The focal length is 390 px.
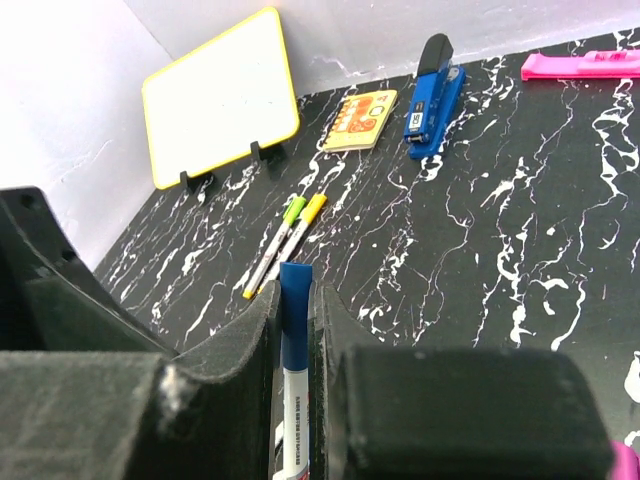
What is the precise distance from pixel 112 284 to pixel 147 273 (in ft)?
0.28

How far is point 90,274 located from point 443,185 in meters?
0.32

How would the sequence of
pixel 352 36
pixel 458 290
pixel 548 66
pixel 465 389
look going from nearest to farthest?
1. pixel 465 389
2. pixel 458 290
3. pixel 548 66
4. pixel 352 36

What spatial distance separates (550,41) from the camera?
17.44 inches

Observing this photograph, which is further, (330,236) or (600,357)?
(330,236)

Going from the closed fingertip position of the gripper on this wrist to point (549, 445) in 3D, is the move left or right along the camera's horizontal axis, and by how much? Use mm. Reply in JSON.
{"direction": "right", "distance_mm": 25}

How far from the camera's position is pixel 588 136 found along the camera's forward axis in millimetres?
343

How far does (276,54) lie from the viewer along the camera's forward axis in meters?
0.58

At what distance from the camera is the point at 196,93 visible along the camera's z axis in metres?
0.65

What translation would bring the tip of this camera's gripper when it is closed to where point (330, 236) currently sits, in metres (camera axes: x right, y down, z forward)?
(0.019, -0.025, 0.287)

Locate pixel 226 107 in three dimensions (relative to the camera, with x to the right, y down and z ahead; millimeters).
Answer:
(-149, -216, 621)

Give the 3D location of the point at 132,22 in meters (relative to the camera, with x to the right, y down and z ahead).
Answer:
(-0.355, -0.417, 0.733)

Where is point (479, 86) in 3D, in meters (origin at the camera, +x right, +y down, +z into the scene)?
(0.186, -0.184, 0.458)

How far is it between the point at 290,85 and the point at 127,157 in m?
0.38

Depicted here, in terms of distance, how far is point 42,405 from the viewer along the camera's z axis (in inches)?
1.20

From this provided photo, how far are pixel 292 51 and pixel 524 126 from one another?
0.41 meters

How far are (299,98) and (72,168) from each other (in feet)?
1.37

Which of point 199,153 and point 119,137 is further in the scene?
point 119,137

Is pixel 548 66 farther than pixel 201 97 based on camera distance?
No

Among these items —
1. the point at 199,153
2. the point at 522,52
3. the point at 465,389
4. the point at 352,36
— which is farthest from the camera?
the point at 199,153

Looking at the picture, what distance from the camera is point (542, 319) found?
275 millimetres

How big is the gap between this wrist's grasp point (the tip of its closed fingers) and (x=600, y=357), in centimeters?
21.5

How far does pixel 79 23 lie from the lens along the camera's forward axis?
669mm

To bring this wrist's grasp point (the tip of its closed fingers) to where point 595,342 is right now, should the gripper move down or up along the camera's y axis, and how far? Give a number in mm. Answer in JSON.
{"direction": "down", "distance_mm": 47}

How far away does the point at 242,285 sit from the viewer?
18.21 inches

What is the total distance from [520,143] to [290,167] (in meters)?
0.30

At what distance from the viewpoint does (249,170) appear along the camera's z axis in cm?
61.9
